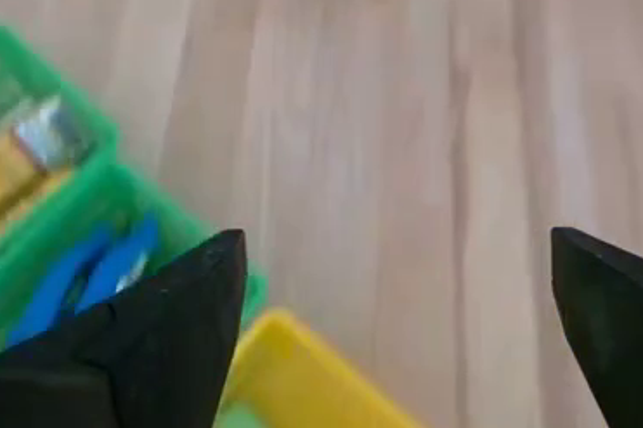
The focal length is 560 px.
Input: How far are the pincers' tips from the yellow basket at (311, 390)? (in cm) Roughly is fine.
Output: 21
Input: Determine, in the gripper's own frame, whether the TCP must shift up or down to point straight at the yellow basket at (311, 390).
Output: down
